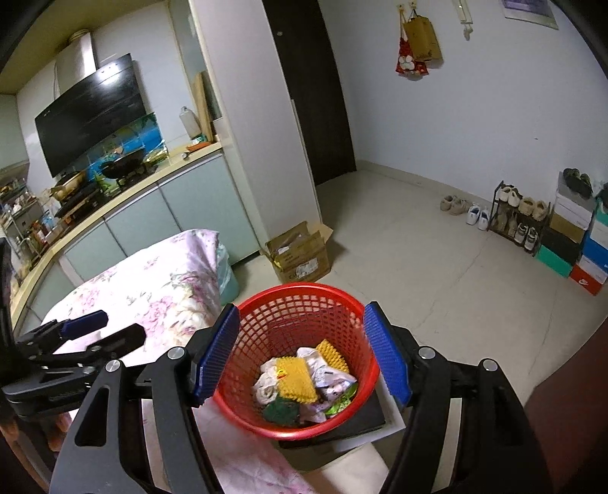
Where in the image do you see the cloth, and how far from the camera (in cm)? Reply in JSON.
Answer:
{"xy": [159, 281], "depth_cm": 37.8}

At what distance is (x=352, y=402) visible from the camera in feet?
0.606

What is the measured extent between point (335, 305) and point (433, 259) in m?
1.079

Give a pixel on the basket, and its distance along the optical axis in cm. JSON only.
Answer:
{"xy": [300, 296], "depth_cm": 32.5}

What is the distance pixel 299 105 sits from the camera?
5.777ft

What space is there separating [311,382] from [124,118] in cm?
171.3

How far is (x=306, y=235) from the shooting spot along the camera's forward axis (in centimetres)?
119.3

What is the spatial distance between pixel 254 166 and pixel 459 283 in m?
1.137

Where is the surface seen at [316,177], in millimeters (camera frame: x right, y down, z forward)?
(144, -695, 2187)

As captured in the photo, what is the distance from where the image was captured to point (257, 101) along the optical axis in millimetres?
829

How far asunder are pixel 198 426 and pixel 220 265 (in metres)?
0.990

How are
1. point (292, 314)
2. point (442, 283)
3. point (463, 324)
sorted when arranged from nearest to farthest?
point (292, 314), point (463, 324), point (442, 283)

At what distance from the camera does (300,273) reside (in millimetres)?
1161

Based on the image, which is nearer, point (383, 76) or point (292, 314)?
point (292, 314)

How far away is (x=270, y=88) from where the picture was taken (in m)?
0.825

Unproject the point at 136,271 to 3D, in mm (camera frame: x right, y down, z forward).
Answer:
(-369, 48, 429)

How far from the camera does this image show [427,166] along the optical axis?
165.0cm

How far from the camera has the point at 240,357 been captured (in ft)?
0.977

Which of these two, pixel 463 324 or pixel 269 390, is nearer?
pixel 269 390
